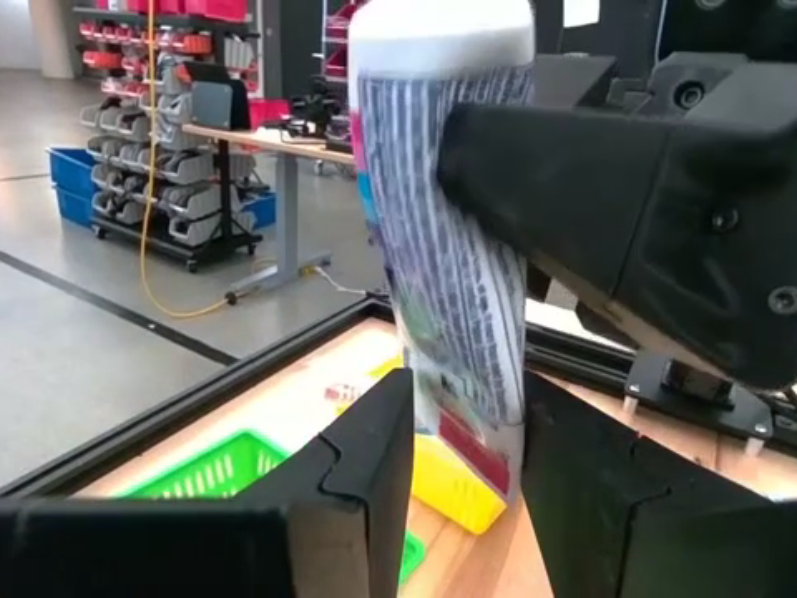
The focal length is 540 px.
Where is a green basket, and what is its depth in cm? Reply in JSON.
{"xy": [220, 472], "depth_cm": 34.1}
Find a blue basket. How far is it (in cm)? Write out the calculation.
Pixel: (72, 163)
Edges: (72, 148), (72, 193)
Apparent size = 193 - 148 = 45 px
Actual size ≈ 28.8 cm
Depth = focal length · actual size / apparent size = 540 · 28.8 / 45 = 345.6 cm
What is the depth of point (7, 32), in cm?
540.4
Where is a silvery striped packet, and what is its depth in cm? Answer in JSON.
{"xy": [455, 273], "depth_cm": 8.0}
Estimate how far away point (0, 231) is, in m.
3.214
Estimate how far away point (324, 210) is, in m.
4.314
